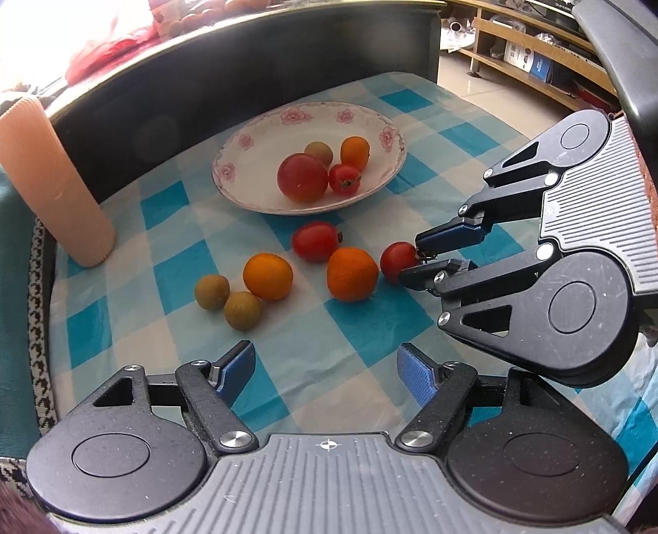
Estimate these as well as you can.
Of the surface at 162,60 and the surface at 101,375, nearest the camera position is the surface at 101,375.
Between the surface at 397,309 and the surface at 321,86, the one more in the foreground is the surface at 397,309.
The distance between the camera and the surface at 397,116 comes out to 34.4 centimeters.
